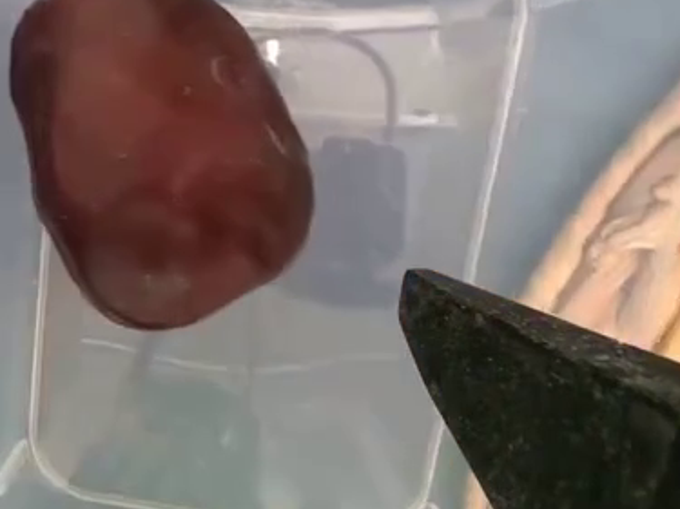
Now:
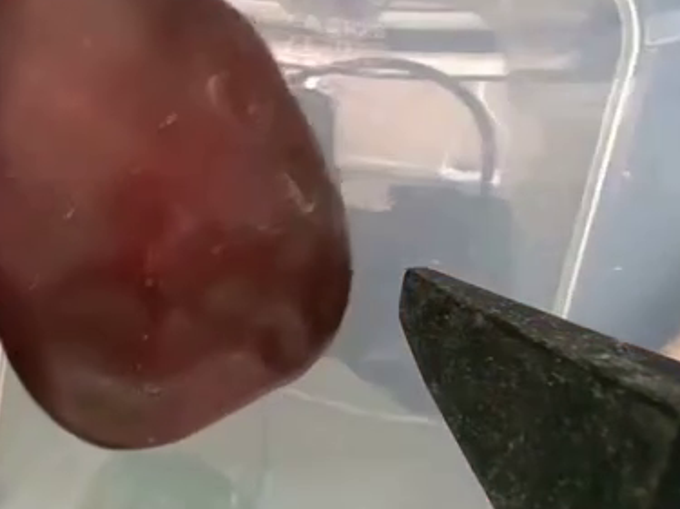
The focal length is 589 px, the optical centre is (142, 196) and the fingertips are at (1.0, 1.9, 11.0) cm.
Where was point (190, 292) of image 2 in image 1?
[202, 211]
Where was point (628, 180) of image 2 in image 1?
[525, 114]
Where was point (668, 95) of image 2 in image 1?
[550, 46]
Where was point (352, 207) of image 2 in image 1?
[311, 148]
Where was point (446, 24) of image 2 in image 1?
out of view
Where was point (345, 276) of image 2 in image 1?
[309, 197]
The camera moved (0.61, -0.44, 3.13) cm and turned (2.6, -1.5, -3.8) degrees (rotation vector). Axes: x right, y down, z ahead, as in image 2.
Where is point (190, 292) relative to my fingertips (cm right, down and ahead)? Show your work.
Same point in image 1: (202, 211)
Lens distortion: small
With the camera's turn undone = (202, 211) rotated by (-2.6, 1.5, 3.8) degrees = (216, 242)
Shift in y = 242 - 292 = -50 px
Pixels from centre = 242 - 196 = 46 px
Depth = (focal length * move down - pixels from centre * move ahead) / shift = (589 * (-0.44) - 46 * 3.13) / (-50) = (-259.16 - 143.98) / (-50) = -403.14 / (-50) = 8.1 cm
Right of the camera = (x - centre x) * depth / focal length = (190 - 142) * 8.1 / 589 = 0.7 cm
Down from the camera = (y - centre y) * depth / focal length = (292 - 196) * 8.1 / 589 = 1.3 cm
From the fingertips = (right, down, depth) - fingertips = (0.7, 1.3, 8.1) - (1.0, 1.9, 11.0) = (-0.3, -0.6, -2.9) cm
If I closed now, would that point be between the fingertips? maybe
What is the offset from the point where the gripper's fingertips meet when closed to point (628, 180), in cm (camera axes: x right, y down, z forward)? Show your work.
Same point in image 1: (525, 114)
Lens distortion: small
With the camera's turn undone = (525, 114) rotated by (-2.6, 1.5, 3.8) degrees = (549, 166)
Shift in x = 549 - 628 = -79 px
Pixels from centre = 549 - 142 = 407 px
Depth = (focal length * move right - pixels from centre * move ahead) / shift = (589 * 0.61 - 407 * 3.13) / (-79) = (359.29 - 1273.91) / (-79) = -914.62 / (-79) = 11.6 cm
Right of the camera = (x - centre x) * depth / focal length = (628 - 142) * 11.6 / 589 = 9.6 cm
Down from the camera = (y - centre y) * depth / focal length = (180 - 196) * 11.6 / 589 = -0.3 cm
From the fingertips = (right, down, depth) - fingertips = (9.6, -0.3, 11.6) - (1.0, 1.9, 11.0) = (8.6, -2.2, 0.6) cm
If I closed now, would that point be between the fingertips? no
